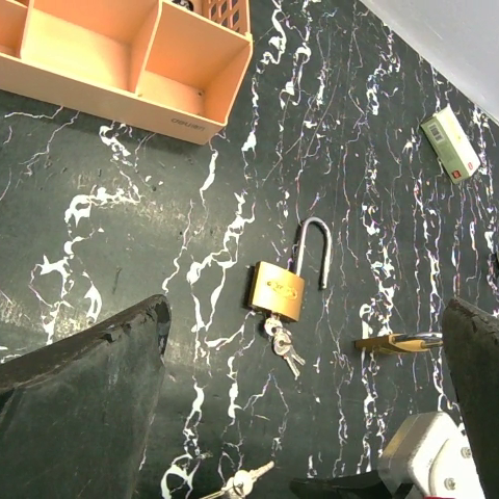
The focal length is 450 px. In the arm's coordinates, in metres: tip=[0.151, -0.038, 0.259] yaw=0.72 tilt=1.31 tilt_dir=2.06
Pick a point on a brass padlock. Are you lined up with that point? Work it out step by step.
Brass padlock: at (277, 291)
Where the gripper would land if lowered vertically: (89, 367)
Error right in the image ≈ 0.153 m
Error up in the image ≈ 0.081 m
Image right, in the arm's axes = (cos(yaw), sin(yaw)) = (cos(0.72), sin(0.72)) = (0.752, 0.659)
Image up, in the arm's axes = (-sin(yaw), cos(yaw)) = (-0.659, 0.752)
Move = error right × image right + error up × image up = 0.153 × (0.752, 0.659) + 0.081 × (-0.659, 0.752) = (0.062, 0.162) m
New position = tip + move = (0.151, -0.038) + (0.062, 0.162) = (0.213, 0.124) m
Length of the move = √(0.062² + 0.162²) = 0.173 m
Lined up (within 0.02 m)? 0.173 ≥ 0.02, so no
